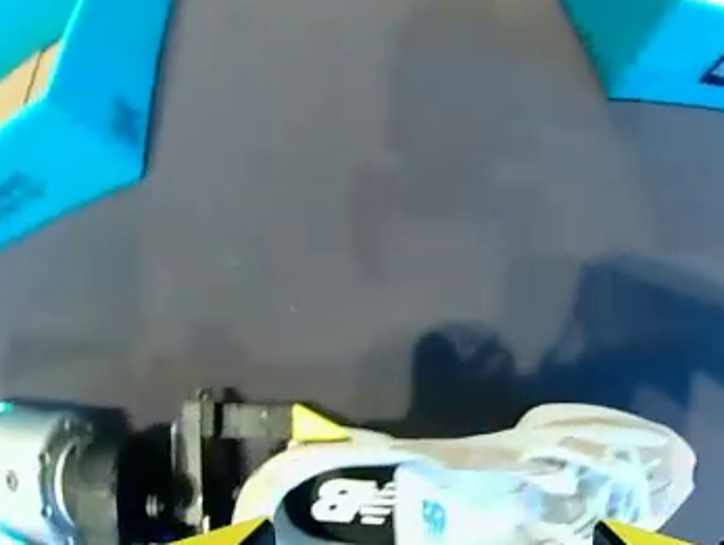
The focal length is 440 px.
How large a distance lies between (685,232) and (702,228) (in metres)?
0.021

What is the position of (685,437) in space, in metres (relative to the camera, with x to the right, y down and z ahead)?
(0.249, 0.118, 0.254)

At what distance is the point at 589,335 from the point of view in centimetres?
28.3

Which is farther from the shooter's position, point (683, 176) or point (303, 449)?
point (683, 176)

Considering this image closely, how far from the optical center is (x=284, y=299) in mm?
313

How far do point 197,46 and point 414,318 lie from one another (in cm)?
35.0

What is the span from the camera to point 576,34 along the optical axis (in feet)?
1.136

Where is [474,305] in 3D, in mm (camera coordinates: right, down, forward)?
(78, 22, 297)

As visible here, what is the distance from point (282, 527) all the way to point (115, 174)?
0.311 m

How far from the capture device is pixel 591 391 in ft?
0.896

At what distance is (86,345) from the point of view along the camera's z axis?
32.8 cm

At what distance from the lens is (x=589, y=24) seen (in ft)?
1.049

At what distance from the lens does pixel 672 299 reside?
0.280m

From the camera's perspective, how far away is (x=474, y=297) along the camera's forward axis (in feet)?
0.979

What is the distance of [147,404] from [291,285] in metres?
0.150

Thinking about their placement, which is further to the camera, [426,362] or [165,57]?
[165,57]

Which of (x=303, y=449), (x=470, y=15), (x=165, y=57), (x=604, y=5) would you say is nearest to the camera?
(x=303, y=449)

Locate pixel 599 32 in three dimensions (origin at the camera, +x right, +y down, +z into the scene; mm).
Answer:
(191, -226, 306)

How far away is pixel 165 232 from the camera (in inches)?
13.36

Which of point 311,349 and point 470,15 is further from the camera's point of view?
point 470,15

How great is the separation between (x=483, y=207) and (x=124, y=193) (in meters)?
0.308

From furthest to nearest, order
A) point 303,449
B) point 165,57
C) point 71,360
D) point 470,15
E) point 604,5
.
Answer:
point 165,57, point 470,15, point 71,360, point 604,5, point 303,449

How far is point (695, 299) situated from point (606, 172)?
127 mm
